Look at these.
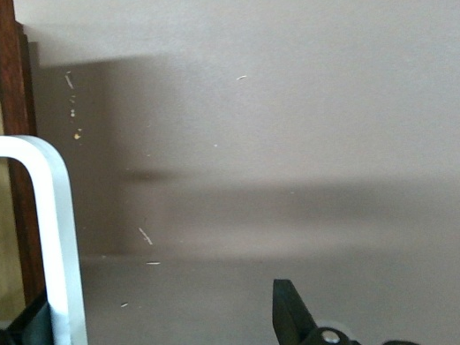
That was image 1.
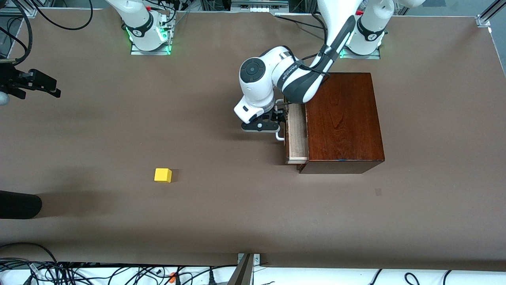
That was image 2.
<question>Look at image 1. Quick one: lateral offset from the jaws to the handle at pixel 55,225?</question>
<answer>left 1.5 in</answer>
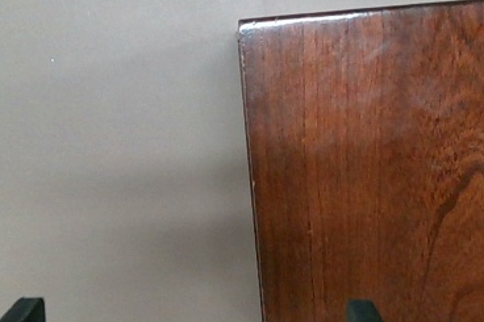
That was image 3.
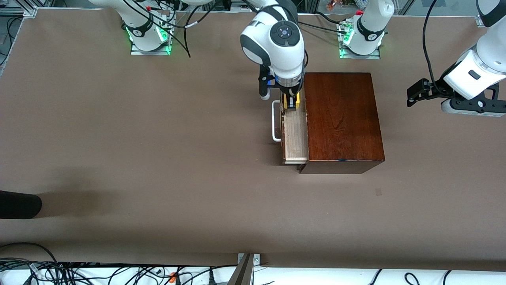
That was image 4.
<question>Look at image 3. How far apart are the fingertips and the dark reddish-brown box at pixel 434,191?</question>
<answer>9.8 in</answer>
